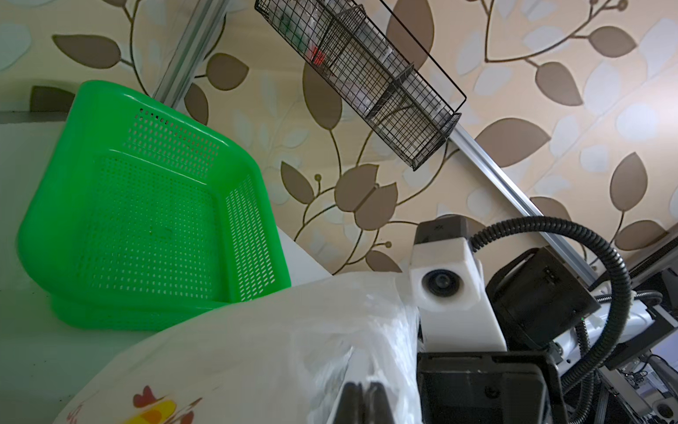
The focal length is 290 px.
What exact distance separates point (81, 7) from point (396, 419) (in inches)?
24.60

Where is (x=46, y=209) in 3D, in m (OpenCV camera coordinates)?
(-0.258, -0.001, 0.286)

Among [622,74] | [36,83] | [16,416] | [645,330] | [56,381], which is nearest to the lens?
[16,416]

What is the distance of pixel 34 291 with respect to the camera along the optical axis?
321 mm

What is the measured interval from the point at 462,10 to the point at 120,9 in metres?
0.579

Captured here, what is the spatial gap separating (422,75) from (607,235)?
1.746 feet

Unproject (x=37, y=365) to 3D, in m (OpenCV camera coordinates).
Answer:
(-0.269, 0.130, 0.281)

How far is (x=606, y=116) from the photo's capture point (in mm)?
549

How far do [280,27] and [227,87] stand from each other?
10.37 inches

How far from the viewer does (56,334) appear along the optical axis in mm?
306

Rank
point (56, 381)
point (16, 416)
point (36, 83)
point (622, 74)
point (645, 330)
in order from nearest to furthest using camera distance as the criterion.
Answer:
point (16, 416) → point (56, 381) → point (645, 330) → point (36, 83) → point (622, 74)

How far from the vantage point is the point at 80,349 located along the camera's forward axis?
30.8 centimetres

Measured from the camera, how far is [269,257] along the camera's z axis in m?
0.454

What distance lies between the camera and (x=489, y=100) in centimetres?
58.6

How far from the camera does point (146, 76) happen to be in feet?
2.099

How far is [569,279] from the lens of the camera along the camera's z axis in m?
0.202

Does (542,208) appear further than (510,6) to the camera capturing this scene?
Yes

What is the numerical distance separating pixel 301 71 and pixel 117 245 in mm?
455

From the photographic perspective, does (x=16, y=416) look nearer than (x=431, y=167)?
Yes

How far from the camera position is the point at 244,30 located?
25.81 inches

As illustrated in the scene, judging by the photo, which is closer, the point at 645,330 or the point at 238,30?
the point at 645,330

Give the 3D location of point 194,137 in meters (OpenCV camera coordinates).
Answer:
(-0.257, -0.122, 0.562)
